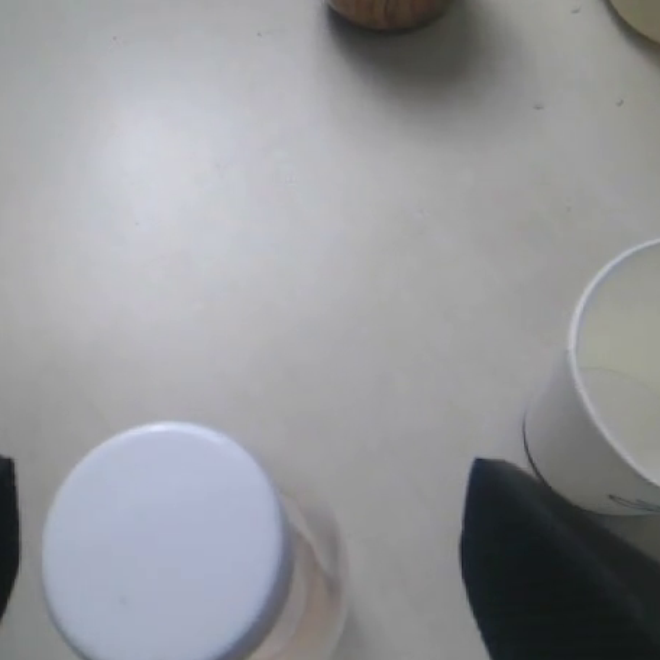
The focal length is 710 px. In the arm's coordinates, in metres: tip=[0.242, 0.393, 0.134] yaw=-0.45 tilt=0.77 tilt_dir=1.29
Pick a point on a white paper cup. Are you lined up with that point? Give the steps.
White paper cup: at (639, 381)
Where the gripper would land if lowered straight down: (245, 506)
Error right in the image ≈ 0.124 m
Error up in the image ≈ 0.064 m
Image right, in the arm's axes = (cos(yaw), sin(yaw)) = (cos(-0.45), sin(-0.45)) = (0.900, -0.435)
Image up, in the arm's axes = (-sin(yaw), cos(yaw)) = (0.435, 0.900)
Move = error right × image right + error up × image up = 0.124 × (0.900, -0.435) + 0.064 × (0.435, 0.900) = (0.139, 0.004) m
Goal = tip + move = (0.242, 0.393) + (0.139, 0.004) = (0.381, 0.397) m
Length of the move = √(0.139² + 0.004²) = 0.139 m
Lined up (within 0.02 m)? 0.139 ≥ 0.02, so no
